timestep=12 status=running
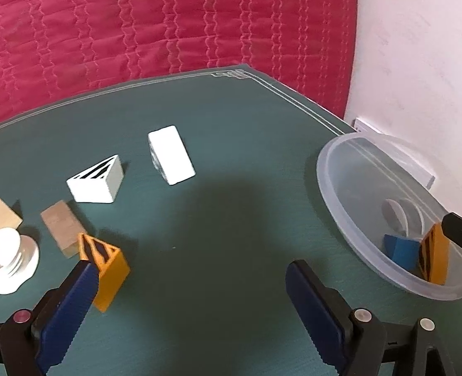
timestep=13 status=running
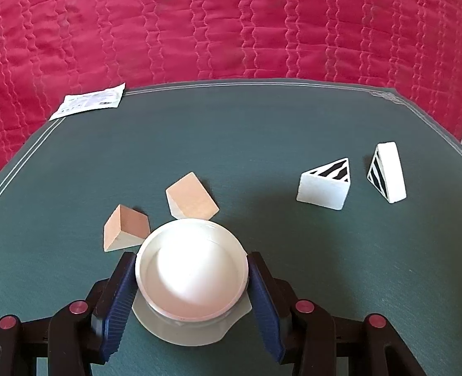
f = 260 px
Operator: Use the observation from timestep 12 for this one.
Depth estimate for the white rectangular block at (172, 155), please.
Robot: around 0.258 m
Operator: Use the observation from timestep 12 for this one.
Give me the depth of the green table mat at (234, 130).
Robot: around 0.344 m
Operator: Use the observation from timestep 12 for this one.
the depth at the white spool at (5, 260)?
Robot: around 0.144 m
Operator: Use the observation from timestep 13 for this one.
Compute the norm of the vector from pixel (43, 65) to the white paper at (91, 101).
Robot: around 0.202 m
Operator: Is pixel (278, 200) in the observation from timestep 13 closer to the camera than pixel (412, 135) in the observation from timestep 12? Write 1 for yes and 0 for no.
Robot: 1
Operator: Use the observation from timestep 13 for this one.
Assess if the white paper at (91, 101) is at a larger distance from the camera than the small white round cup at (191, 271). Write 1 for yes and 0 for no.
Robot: 1
